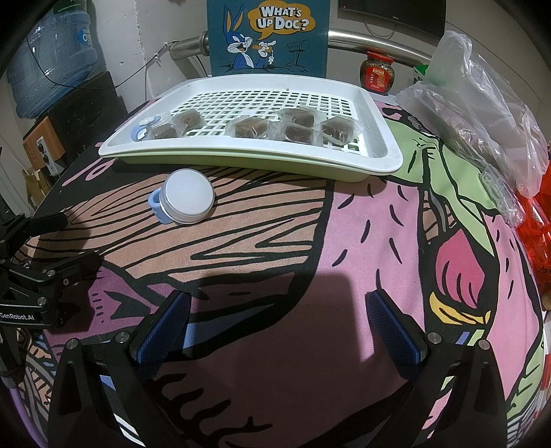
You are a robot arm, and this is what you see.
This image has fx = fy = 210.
[INFO] sensor-to-point at (x=304, y=255) distance: 13.0 centimeters
[INFO] estimated depth of the point at (x=295, y=85): 28.8 centimeters
[INFO] the point at (x=194, y=67) or the point at (x=367, y=300) in front: The point at (x=367, y=300)
[INFO] the point at (x=269, y=200) camera distance: 15.8 centimeters
[INFO] distance from the point at (x=199, y=333) to the point at (x=367, y=300): 9.5 centimeters
[INFO] line length the point at (x=295, y=85) to the point at (x=269, y=200): 25.5 centimeters
[INFO] 3D distance between the point at (x=194, y=67) and the point at (x=188, y=235): 70.8 centimeters
[INFO] estimated depth of the point at (x=199, y=333): 10.0 centimeters
